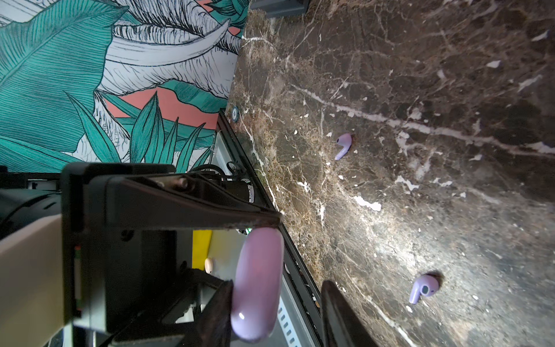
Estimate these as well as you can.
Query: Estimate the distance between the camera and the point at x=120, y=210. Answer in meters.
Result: around 0.090 m
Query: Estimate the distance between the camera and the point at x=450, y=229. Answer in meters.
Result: around 0.155 m
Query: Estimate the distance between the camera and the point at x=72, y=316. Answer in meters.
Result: around 0.095 m
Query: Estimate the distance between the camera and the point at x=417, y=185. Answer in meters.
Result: around 0.173 m
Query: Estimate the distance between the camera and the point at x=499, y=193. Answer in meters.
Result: around 0.133 m
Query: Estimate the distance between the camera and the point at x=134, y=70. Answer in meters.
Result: around 0.465 m
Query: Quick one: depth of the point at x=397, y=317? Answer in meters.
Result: around 0.188 m
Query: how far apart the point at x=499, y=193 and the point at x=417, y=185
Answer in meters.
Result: around 0.049 m
